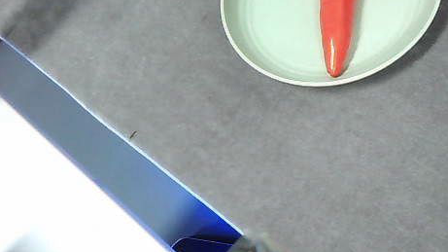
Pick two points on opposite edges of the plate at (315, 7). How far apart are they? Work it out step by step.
Real size ≈ 19.2 cm
Opposite edges: (221, 7), (437, 7)
Apparent size = 437 - 221 = 216 px
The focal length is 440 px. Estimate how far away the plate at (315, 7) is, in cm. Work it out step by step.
Distance from the camera = focal length · real size / apparent size = 440 · 19.2 / 216 = 39.1 cm
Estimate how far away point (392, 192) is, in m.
0.354
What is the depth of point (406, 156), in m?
0.360
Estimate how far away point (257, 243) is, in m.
0.122
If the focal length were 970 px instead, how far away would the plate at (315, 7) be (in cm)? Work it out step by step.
Distance from the camera = focal length · real size / apparent size = 970 · 19.2 / 216 = 86.2 cm
